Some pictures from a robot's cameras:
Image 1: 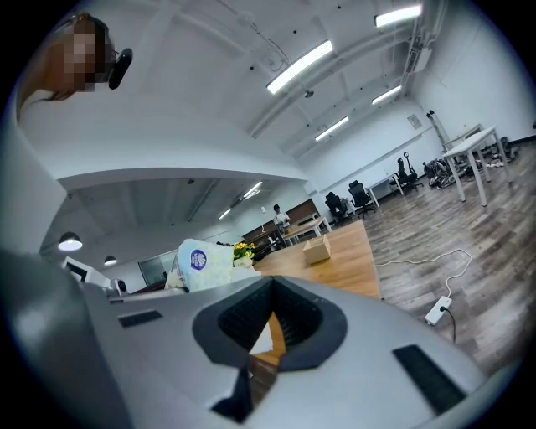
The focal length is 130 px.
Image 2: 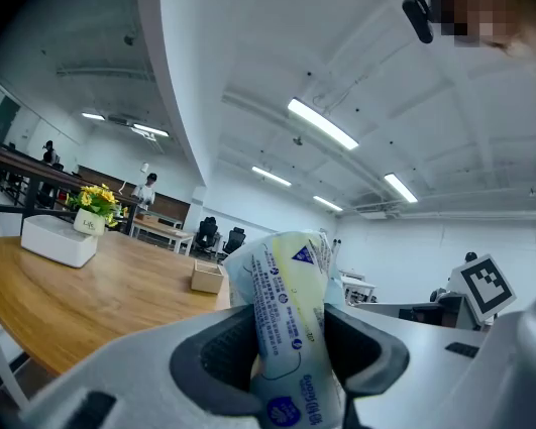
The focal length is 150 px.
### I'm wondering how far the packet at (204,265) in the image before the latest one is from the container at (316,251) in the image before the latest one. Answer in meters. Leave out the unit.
0.56

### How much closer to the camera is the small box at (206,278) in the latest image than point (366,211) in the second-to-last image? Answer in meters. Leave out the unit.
3.28

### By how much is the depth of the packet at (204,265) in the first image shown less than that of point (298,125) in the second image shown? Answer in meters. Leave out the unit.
2.94

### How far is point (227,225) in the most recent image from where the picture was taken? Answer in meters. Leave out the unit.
5.57

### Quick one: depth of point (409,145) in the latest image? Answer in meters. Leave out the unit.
2.36

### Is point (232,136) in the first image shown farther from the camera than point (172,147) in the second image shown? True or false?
false

